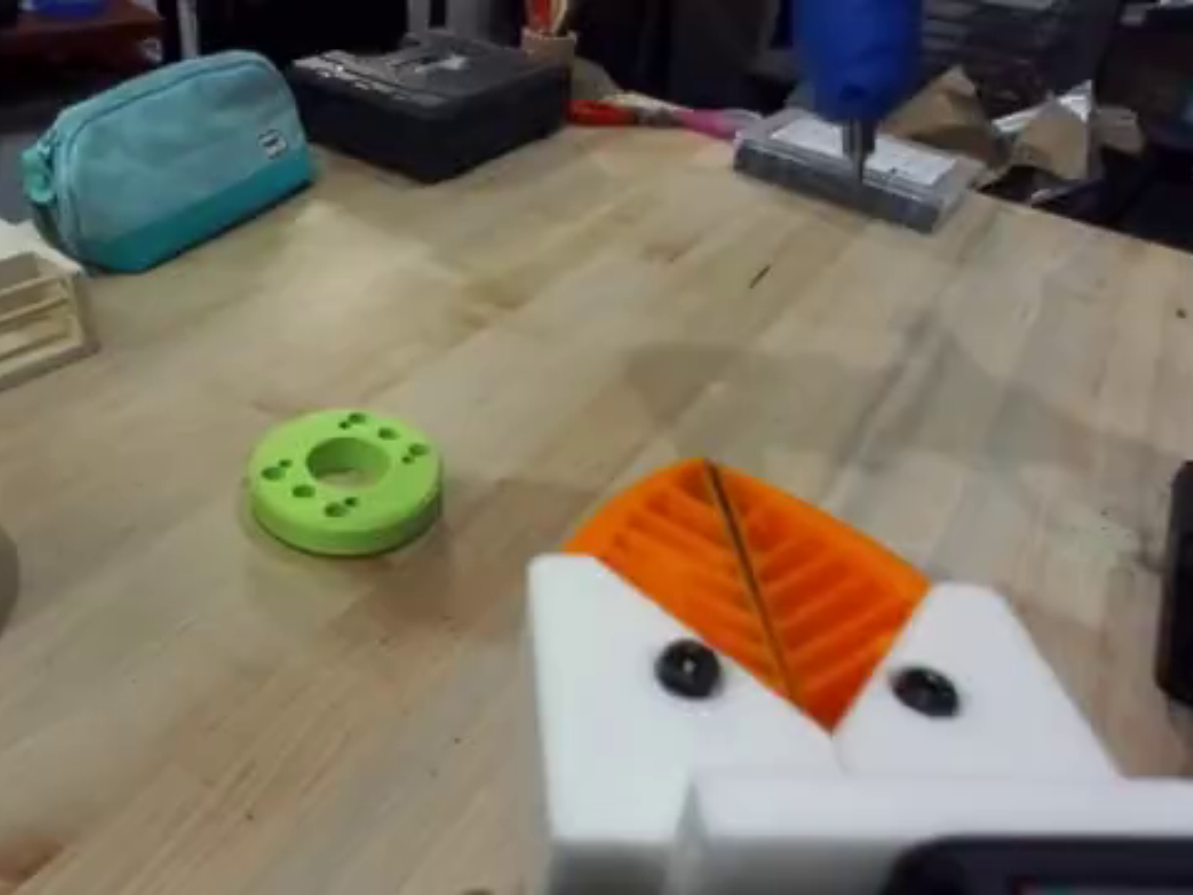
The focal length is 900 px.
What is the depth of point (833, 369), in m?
0.571
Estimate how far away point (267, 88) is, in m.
0.672
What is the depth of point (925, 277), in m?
0.696
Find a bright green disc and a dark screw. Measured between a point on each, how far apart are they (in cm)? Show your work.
Bright green disc: at (341, 471), depth ~ 43.7 cm
Dark screw: at (684, 667), depth ~ 11.1 cm
Difference in the image plane ~ 9.7 cm
Depth difference = 43.7 - 11.1 = 32.6 cm
Straight-line distance = sqrt(difference in the image plane**2 + depth difference**2) = sqrt(9.7**2 + 32.6**2) = 34.0 cm
